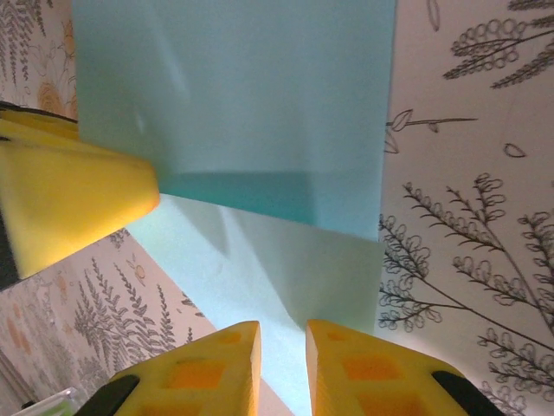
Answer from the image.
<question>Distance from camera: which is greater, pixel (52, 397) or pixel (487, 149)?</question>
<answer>Pixel (52, 397)</answer>
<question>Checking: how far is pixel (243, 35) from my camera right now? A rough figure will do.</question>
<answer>4 inches</answer>
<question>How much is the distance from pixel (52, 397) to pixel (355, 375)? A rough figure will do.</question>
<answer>13 inches</answer>
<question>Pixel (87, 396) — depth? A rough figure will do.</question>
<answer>11 inches</answer>
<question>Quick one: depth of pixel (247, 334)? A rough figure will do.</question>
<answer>3 inches</answer>
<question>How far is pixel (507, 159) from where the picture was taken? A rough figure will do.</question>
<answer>3 inches</answer>
